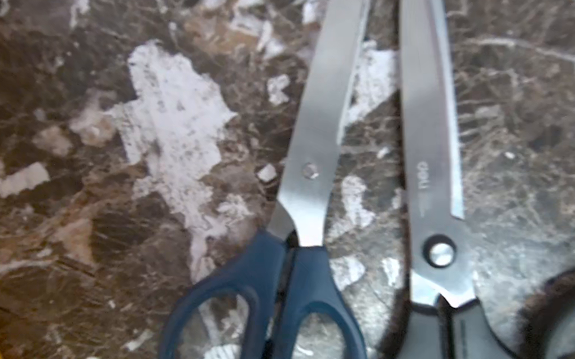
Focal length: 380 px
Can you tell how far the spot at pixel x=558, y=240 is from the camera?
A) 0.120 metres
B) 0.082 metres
A) 0.120 metres
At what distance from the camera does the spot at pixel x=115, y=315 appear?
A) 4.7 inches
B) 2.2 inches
A) 4.7 inches
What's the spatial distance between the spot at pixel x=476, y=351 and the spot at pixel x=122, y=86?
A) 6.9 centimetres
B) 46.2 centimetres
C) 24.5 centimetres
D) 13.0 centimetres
D) 13.0 centimetres
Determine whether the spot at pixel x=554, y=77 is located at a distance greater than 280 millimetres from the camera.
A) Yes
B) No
B) No
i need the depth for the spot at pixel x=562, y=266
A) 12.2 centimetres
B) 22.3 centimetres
A) 12.2 centimetres
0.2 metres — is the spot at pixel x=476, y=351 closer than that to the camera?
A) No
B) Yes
B) Yes
